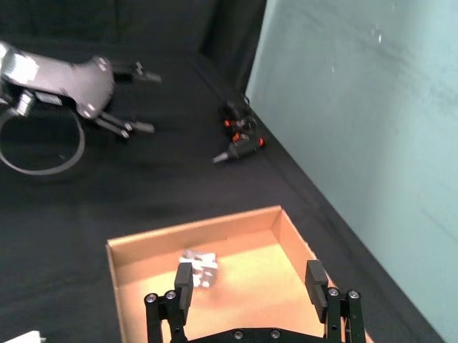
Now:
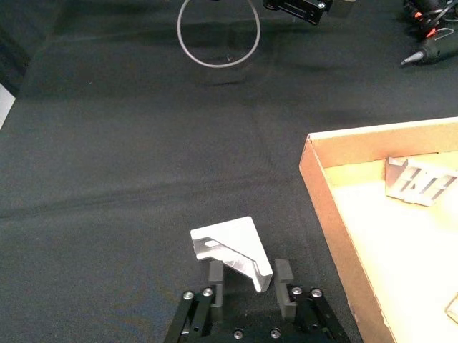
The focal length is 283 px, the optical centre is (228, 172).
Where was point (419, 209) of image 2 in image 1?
[203, 290]
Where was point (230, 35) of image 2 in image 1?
[70, 131]
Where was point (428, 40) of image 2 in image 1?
[231, 144]
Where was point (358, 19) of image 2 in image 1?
[188, 119]
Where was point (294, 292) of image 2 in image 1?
on the gripper
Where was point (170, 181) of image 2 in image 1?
out of view
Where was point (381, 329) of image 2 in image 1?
out of view
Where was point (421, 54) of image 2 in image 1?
[226, 155]
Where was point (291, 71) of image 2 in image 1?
[122, 168]
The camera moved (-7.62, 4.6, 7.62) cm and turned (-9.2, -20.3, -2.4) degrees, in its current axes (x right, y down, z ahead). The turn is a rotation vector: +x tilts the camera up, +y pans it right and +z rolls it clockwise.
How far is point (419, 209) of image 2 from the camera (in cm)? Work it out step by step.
In image 1: (203, 290)
Lens distortion: small
Corrected for the turn = (203, 290) rotated by (9.2, 20.3, 2.4) degrees = (300, 243)
Parallax in x = 300 - 419 = -119 px
Pixels from centre = 300 - 228 = 72 px
Depth = (focal length * move right - pixels from centre * move ahead) / parallax = (283 * (-7.62) - 72 * 7.62) / (-119) = (-2156.46 - 548.64) / (-119) = -2705.1 / (-119) = 22.7 cm
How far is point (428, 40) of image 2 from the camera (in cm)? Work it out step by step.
In image 1: (231, 144)
Lens distortion: small
Corrected for the turn = (231, 144) rotated by (9.2, 20.3, 2.4) degrees = (340, 95)
Parallax in x = 340 - 428 = -88 px
Pixels from centre = 340 - 228 = 112 px
Depth = (focal length * move right - pixels from centre * move ahead) / parallax = (283 * (-7.62) - 112 * 7.62) / (-88) = (-2156.46 - 853.44) / (-88) = -3009.9 / (-88) = 34.2 cm
